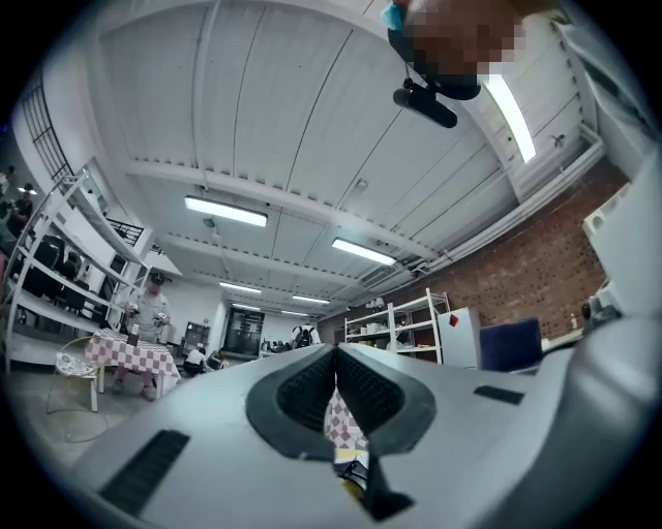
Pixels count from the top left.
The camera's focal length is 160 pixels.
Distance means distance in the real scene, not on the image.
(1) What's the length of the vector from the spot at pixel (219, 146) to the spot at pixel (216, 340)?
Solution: 5.79 m
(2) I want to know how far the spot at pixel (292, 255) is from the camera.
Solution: It's about 3.35 m away.
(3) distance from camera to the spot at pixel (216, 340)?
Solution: Roughly 4.41 m from the viewpoint.
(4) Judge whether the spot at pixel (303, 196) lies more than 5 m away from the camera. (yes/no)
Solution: No
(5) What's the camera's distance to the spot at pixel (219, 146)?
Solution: The depth is 1.29 m.
